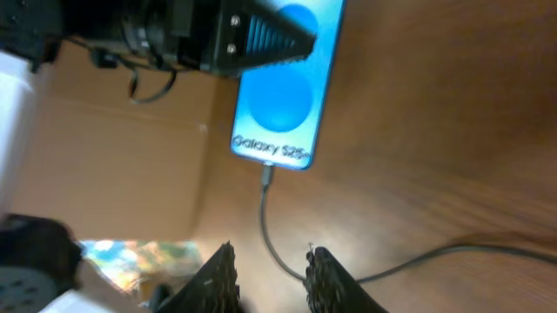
Question: What distance is point x=393, y=27 from the camera at? [inches]
Answer: 12.7 inches.

Question: What is the depth value of point x=464, y=122? [inches]
Answer: 9.4 inches.

Question: Find the distance between point x=260, y=164 and point x=464, y=122. [inches]
Answer: 15.4 inches.

Question: How far back from the lens is point x=287, y=92? [inches]
Answer: 9.4 inches.

Question: I want to know how far point x=335, y=28 is from the camera. [inches]
Answer: 8.8 inches.

Question: Work out how far point x=393, y=27 is from point x=209, y=234. [inches]
Answer: 27.3 inches.

Question: Could you estimate how far point x=209, y=234 is from the camera? [inches]
Answer: 31.8 inches.

